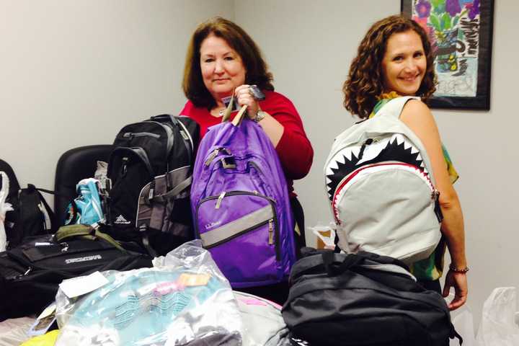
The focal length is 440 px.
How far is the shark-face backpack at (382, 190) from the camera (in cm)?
99.4
